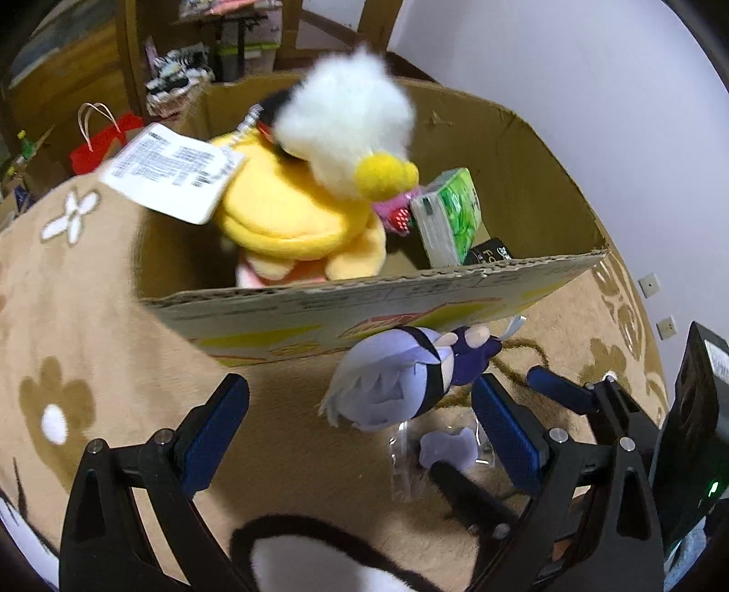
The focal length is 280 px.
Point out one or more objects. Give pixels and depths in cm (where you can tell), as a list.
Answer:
- doll (401, 378): 11.6 cm
- carpet (91, 318)

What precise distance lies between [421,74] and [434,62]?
0.436 ft

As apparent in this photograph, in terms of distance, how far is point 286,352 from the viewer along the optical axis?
148 mm

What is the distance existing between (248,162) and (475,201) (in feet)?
0.561

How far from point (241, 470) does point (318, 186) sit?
159 millimetres

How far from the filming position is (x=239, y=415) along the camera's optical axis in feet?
0.302

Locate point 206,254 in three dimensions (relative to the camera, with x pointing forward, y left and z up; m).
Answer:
(0.142, 0.088, 0.025)

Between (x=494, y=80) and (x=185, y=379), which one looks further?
(x=494, y=80)

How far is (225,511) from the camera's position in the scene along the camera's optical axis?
0.390 feet

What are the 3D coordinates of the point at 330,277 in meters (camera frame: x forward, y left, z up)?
(0.120, 0.013, 0.009)

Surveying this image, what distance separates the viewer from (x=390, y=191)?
76 mm

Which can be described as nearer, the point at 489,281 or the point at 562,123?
the point at 489,281

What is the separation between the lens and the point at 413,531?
0.136 m

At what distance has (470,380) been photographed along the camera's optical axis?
150mm

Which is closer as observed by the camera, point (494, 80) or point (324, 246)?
point (324, 246)

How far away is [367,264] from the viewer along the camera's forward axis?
120mm

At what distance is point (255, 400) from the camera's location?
0.509 feet

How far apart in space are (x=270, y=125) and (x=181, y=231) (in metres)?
0.060
